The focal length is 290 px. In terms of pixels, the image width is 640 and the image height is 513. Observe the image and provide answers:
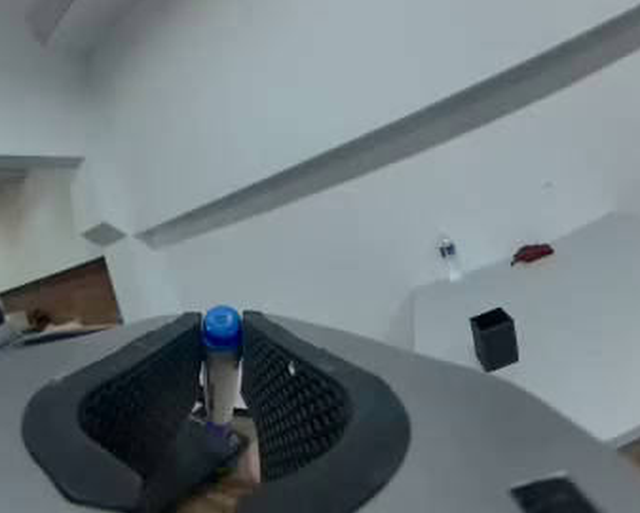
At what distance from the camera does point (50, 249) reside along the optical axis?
6.694 feet

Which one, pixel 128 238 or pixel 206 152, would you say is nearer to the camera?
pixel 206 152

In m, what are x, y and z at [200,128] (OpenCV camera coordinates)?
(-0.587, -0.647, 1.273)

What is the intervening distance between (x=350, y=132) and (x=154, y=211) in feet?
3.87

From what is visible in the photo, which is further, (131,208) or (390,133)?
(131,208)

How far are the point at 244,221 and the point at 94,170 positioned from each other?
1.05 meters

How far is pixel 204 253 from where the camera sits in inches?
64.14

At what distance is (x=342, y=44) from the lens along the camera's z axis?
1.03m

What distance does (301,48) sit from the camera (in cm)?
106.4

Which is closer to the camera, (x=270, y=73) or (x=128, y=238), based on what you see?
(x=270, y=73)

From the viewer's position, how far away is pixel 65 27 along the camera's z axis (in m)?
0.98

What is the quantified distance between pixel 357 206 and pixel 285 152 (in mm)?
408

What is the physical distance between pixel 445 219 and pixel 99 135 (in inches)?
82.50

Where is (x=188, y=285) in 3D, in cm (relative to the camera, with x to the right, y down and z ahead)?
(-80.2, 21.8, 172.2)

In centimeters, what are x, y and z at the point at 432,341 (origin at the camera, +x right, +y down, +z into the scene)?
(36.3, 27.4, 99.0)

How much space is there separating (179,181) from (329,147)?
83.3 centimetres

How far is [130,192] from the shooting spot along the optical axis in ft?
4.93

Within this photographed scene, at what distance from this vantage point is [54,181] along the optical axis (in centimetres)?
181.0

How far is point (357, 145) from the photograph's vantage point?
1.27m

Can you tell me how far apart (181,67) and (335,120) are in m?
0.93

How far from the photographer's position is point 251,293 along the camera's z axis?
1611 mm
